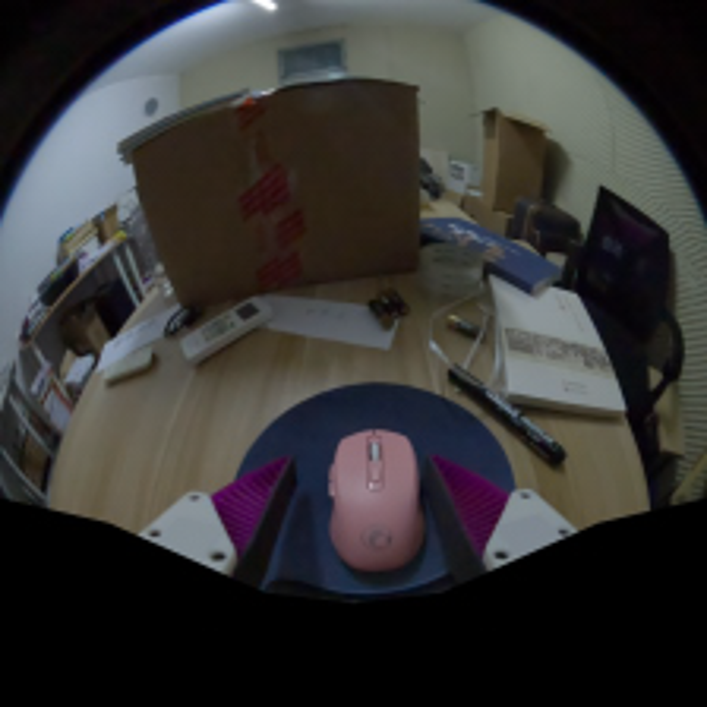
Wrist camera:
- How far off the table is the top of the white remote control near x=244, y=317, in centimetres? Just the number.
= 1.8
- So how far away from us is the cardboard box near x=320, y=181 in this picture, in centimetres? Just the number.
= 30.9
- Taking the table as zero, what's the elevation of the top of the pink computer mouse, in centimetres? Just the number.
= 4.2
